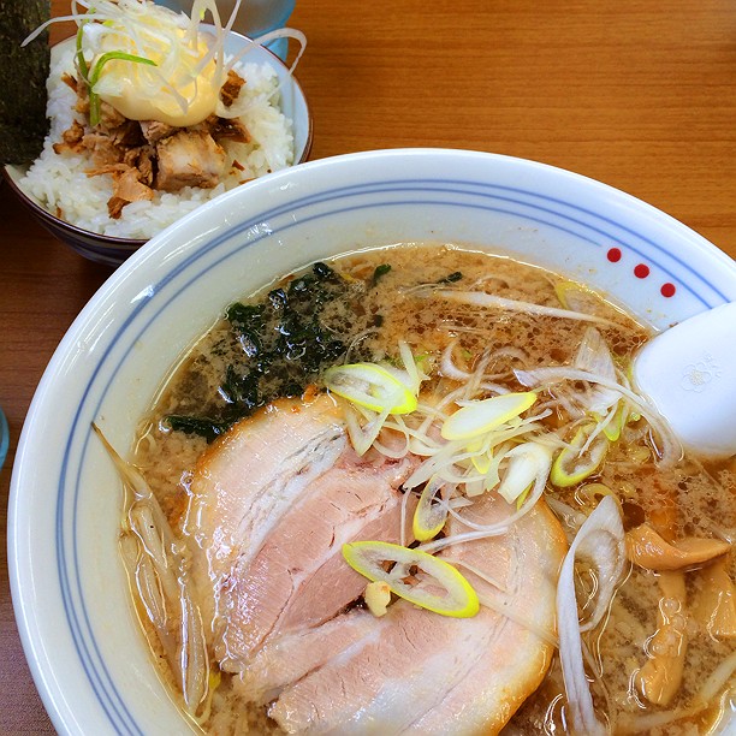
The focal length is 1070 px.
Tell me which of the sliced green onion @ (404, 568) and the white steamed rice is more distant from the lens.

The white steamed rice

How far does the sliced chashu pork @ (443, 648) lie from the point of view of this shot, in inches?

10.6 in

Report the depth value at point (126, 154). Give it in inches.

14.1 in

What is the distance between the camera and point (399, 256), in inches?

12.9 in

